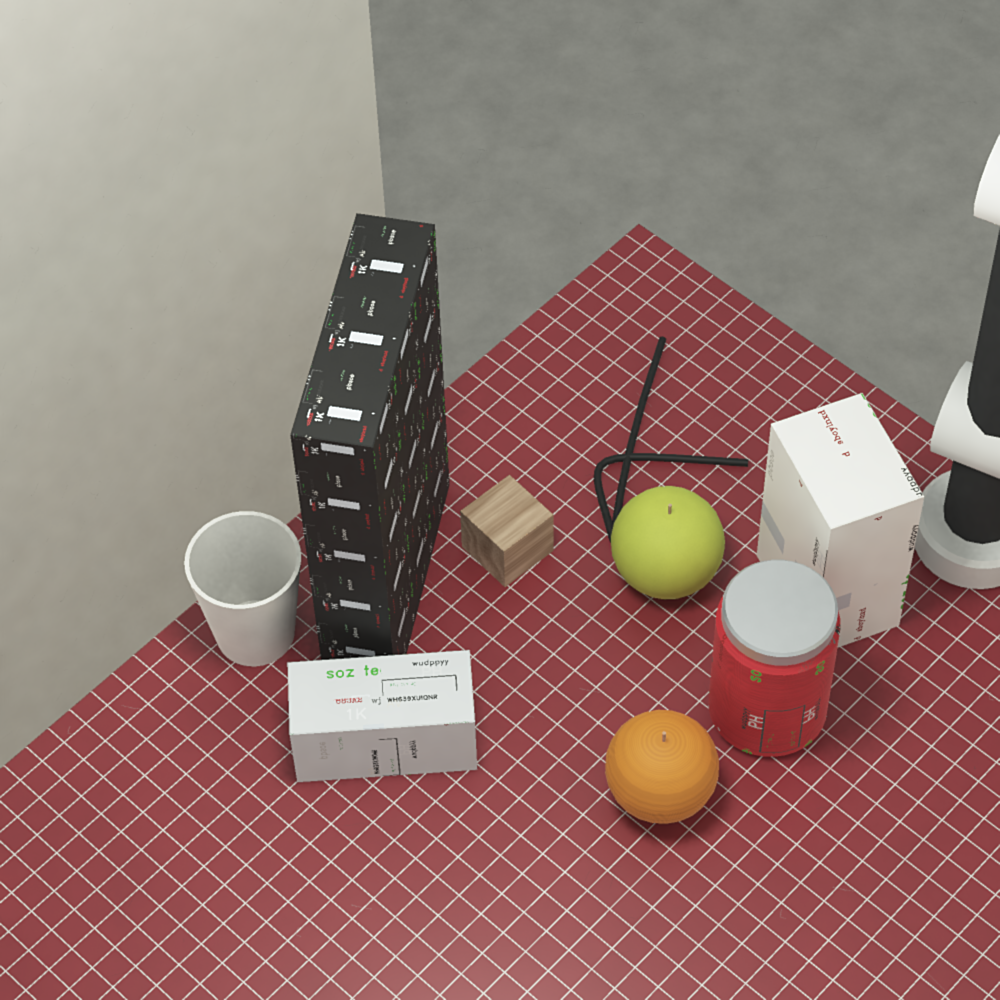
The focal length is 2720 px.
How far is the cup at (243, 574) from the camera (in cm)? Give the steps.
Real size ≈ 11.4 cm
Opposite edges: (243, 511), (243, 664)
Size in the image = 664 - 511 = 153 px
Depth = focal length · real size / size in the image = 2720 · 11.4 / 153 = 202.7 cm
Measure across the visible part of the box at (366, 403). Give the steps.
Real size ≈ 31.6 cm
Opposite edges: (356, 213), (381, 655)
Size in the image = √((381 - 356)² + (655 - 213)²) = 443 px
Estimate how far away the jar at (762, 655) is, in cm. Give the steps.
Real size ≈ 8.2 cm
Opposite edges: (713, 648), (833, 667)
Size in the image = √((833 - 713)² + (667 - 648)²) = 121 px
Depth = focal length · real size / size in the image = 2720 · 8.2 / 121 = 184.3 cm
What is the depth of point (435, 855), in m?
1.881
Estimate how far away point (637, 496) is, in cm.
197.3
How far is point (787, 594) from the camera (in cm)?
183.5
